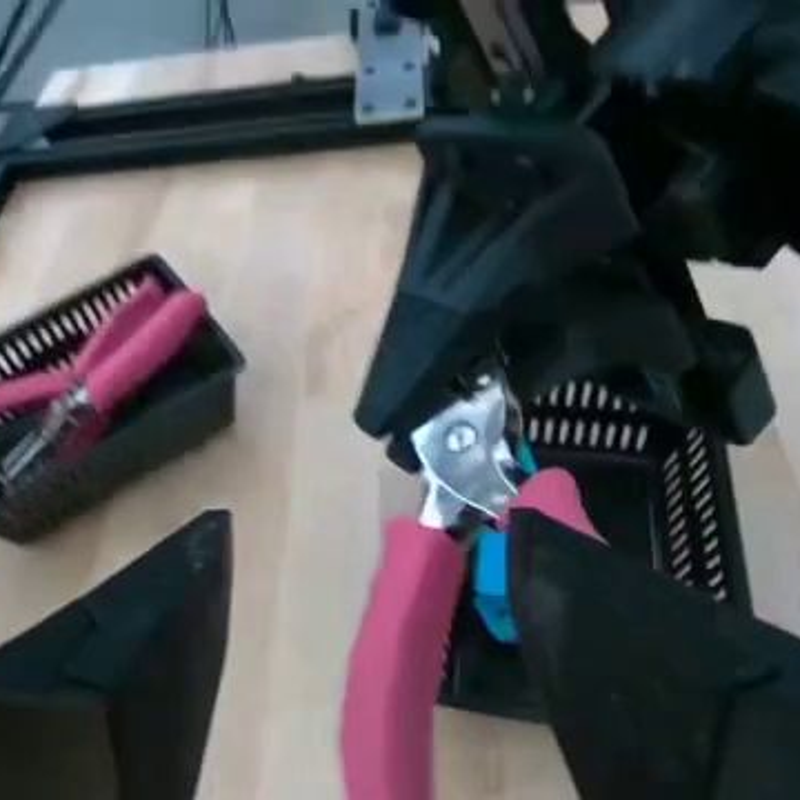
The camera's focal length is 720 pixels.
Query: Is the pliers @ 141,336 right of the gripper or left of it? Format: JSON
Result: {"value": "left"}
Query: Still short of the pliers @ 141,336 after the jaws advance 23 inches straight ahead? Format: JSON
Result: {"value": false}
